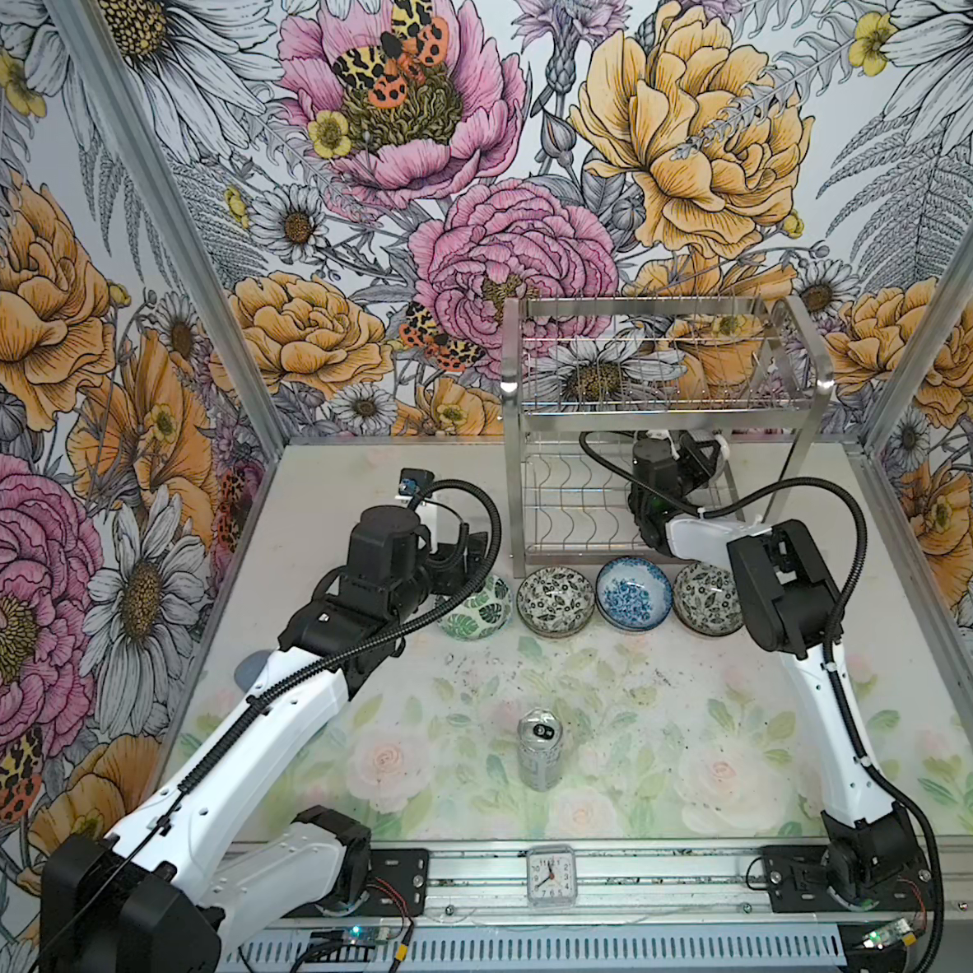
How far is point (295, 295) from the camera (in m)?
1.016
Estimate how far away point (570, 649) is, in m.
0.953
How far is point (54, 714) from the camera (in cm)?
70.7
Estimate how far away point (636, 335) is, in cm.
108.6
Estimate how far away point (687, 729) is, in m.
0.873
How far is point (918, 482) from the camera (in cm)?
115.0
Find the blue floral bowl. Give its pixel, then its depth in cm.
(635, 594), 97.5 cm
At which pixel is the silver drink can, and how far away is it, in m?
(540, 732), 0.729 m
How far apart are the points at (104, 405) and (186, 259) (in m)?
0.283
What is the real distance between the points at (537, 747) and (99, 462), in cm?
63.9
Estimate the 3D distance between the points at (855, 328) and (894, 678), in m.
0.589
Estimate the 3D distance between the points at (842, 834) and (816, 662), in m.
0.192
